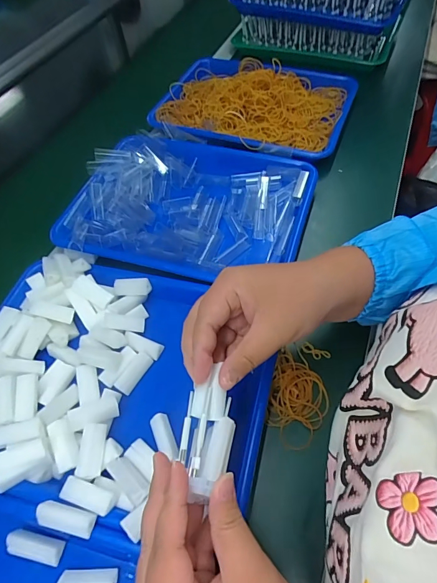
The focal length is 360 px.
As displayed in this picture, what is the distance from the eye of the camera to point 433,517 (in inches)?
6.76

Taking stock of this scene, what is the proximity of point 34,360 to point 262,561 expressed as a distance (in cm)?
30.6

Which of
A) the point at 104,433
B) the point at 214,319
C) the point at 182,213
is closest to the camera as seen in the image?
the point at 214,319

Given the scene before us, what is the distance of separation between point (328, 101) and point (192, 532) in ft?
2.259

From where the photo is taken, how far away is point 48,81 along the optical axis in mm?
1551

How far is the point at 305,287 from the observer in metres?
0.295

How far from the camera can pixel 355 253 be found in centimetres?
32.6

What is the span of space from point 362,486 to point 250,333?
0.126 metres

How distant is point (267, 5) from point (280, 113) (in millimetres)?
266

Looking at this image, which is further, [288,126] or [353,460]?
[288,126]

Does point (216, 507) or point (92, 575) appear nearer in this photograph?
point (216, 507)

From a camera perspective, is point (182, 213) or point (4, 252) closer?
point (182, 213)

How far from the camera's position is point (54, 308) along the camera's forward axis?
0.425 metres

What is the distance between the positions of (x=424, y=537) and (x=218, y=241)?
385 millimetres

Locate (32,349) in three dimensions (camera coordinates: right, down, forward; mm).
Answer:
(-204, 64, 413)

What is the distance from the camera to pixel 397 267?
31.0 centimetres

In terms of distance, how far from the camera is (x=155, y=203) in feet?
1.772

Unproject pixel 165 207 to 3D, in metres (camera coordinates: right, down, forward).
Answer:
(-0.078, -0.125, 0.537)

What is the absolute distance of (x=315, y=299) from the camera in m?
0.294

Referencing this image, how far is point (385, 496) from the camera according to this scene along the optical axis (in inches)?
7.49

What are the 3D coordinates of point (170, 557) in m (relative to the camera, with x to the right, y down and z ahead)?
(-0.027, 0.154, 0.216)

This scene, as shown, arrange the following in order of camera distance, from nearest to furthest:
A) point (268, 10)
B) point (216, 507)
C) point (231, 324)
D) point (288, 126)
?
1. point (216, 507)
2. point (231, 324)
3. point (288, 126)
4. point (268, 10)

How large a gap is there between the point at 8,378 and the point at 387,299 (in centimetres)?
37.7
